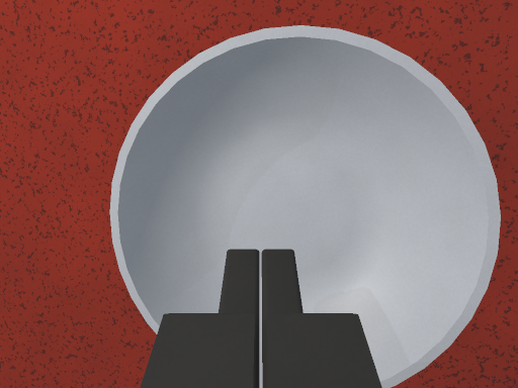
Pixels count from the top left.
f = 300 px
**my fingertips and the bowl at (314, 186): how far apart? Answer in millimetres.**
Close to 36 millimetres.

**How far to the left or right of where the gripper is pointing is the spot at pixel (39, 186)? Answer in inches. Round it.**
Roughly 4 inches left for the spot at pixel (39, 186).

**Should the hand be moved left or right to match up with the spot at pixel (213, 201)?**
Looks like left.

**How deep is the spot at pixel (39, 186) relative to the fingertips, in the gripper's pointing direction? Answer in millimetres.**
I'd say 49 millimetres.

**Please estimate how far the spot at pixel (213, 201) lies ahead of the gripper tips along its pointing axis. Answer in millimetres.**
31 millimetres ahead.

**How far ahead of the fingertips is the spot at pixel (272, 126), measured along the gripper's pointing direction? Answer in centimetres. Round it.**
4 centimetres in the pointing direction.

